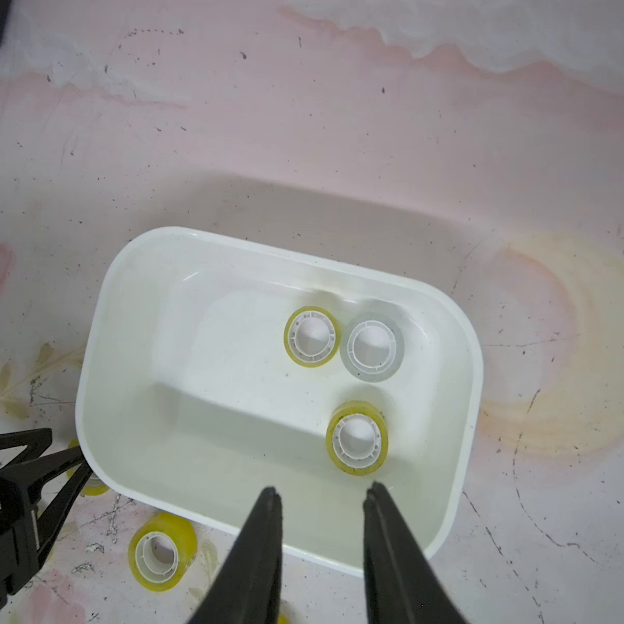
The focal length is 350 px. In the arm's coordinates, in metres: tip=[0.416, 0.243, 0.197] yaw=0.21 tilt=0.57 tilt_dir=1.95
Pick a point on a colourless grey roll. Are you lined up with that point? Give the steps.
Colourless grey roll: pixel (372, 348)
Going straight down, the gripper lands at: (344, 402)
Gap right in the image ~ 0.020 m
Gap up in the image ~ 0.038 m
Image right, in the arm's axes = (cos(yaw), sin(yaw)) = (cos(0.21), sin(0.21)) = (0.978, 0.208)
Image up, in the arm's axes = (-sin(yaw), cos(yaw)) = (-0.208, 0.978)
Move = gap right * image right + gap up * image up = 0.020 * (0.978, 0.208) + 0.038 * (-0.208, 0.978) = (0.012, 0.041) m
Goal = tip + move = (0.416, 0.243) + (0.012, 0.041) = (0.428, 0.284) m
Length of the move = sqrt(0.012**2 + 0.041**2) = 0.043 m
Lined up (within 0.02 m)? 0.043 >= 0.02, so no
